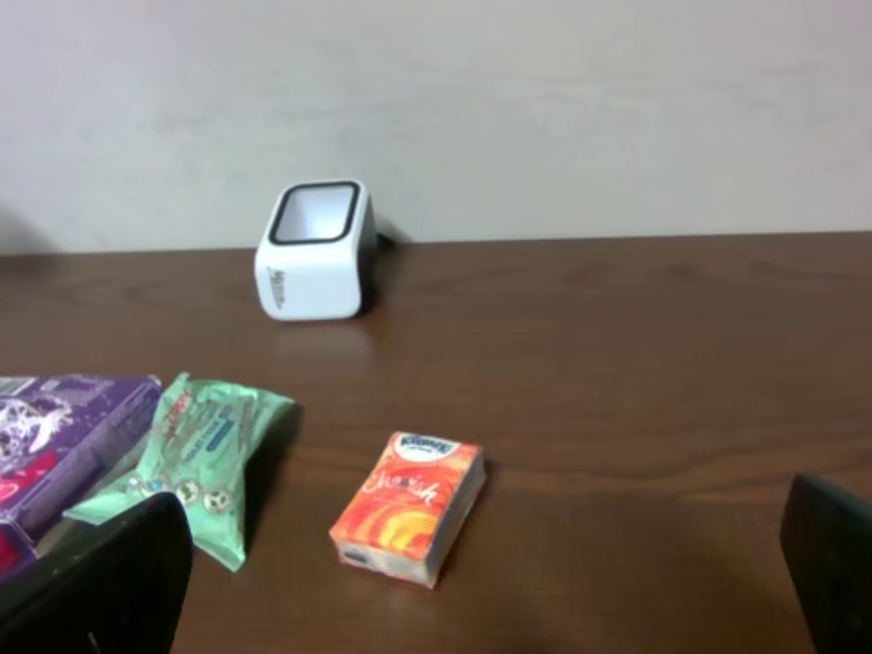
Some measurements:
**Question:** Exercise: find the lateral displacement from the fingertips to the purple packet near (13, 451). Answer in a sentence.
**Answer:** The lateral shift required before the jaws line up with the purple packet near (13, 451) is 0.236 m to the left.

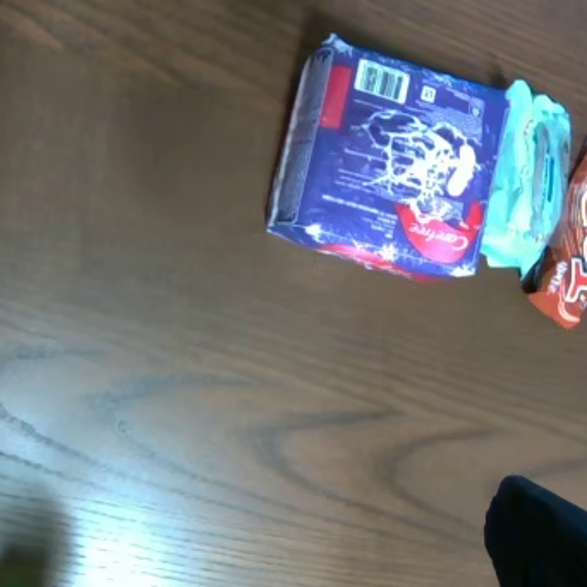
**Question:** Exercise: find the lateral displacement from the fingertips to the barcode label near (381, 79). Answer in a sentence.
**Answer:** The lateral shift required before the jaws line up with the barcode label near (381, 79) is 0.095 m to the right.

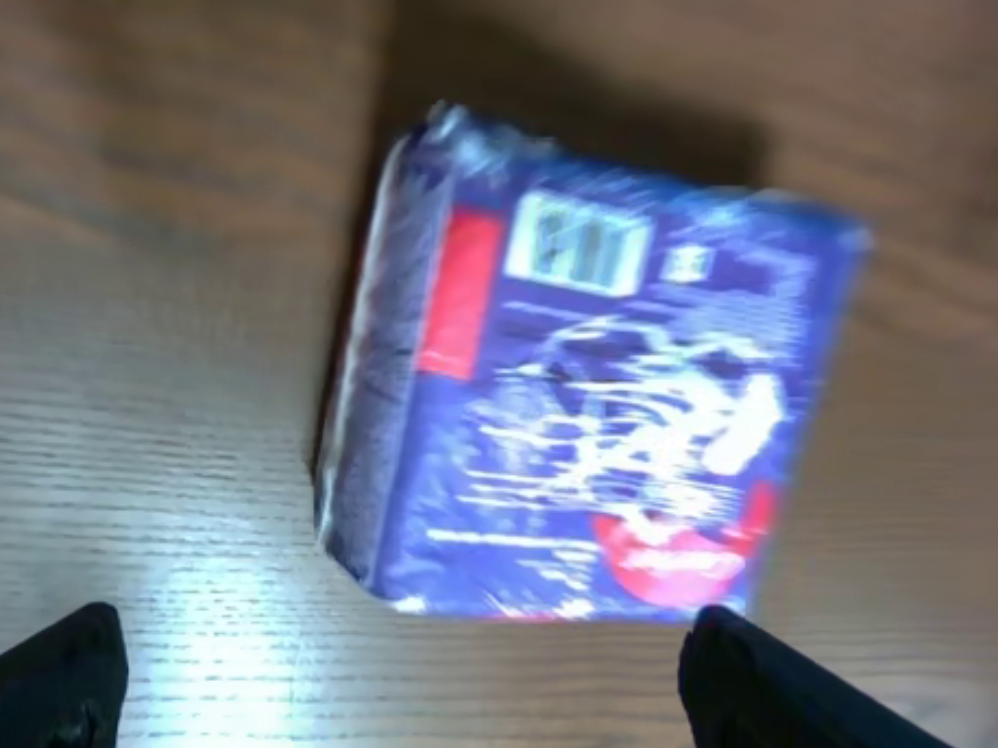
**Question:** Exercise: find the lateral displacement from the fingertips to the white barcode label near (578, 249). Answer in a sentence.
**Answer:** The lateral shift required before the jaws line up with the white barcode label near (578, 249) is 0.044 m to the right.

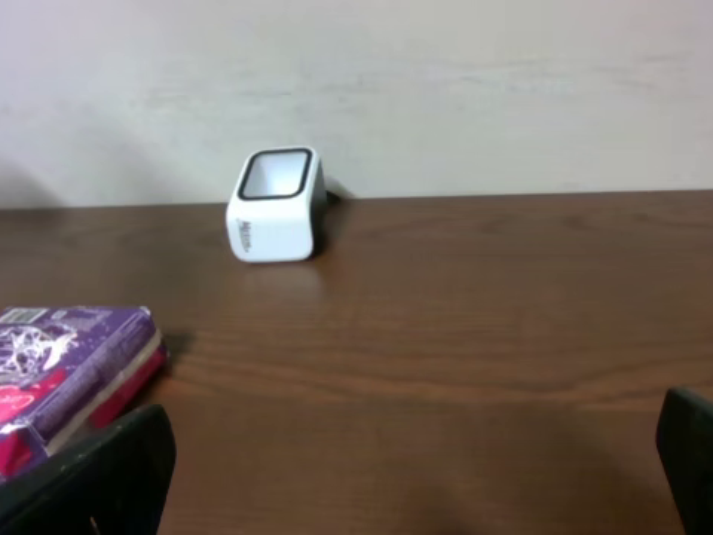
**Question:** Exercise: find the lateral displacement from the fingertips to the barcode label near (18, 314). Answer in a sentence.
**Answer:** The lateral shift required before the jaws line up with the barcode label near (18, 314) is 0.287 m to the left.

